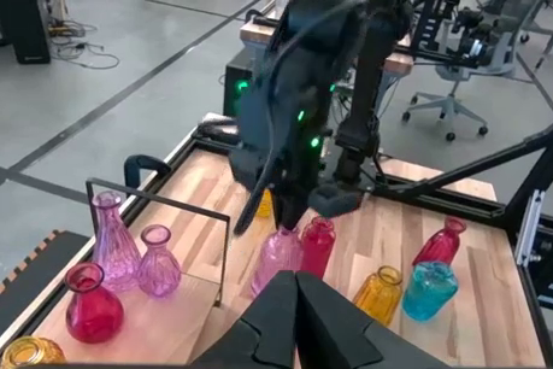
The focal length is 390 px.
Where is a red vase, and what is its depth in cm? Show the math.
Location: (95, 309)
Edge pixels: (71, 303), (120, 302)
Size in pixels = sqrt((120 - 71)^2 + (303 - 302)^2) = 49 px
Physical size: about 5.8 cm
Depth = focal length * physical size / size in pixels = 390 * 5.8 / 49 = 46.2 cm
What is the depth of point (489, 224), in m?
0.849
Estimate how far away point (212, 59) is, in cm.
367.5
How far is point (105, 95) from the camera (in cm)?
289.0
